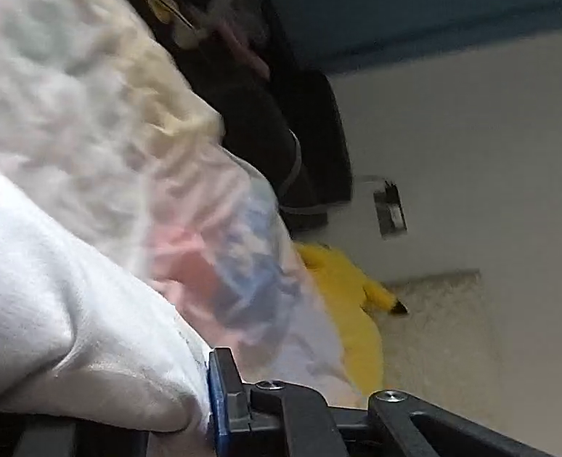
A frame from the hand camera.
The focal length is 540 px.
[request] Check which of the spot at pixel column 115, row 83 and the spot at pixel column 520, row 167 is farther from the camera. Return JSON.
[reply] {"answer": "spot at pixel column 520, row 167"}
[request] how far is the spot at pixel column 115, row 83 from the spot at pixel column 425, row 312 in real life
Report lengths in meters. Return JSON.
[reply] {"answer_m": 1.15}
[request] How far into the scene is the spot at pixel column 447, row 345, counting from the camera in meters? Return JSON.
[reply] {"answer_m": 1.39}
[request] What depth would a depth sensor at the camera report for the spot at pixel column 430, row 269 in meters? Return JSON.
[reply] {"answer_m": 1.61}
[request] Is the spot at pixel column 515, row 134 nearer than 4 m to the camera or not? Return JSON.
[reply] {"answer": true}
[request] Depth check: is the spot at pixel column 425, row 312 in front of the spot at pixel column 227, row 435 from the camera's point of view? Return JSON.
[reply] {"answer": false}
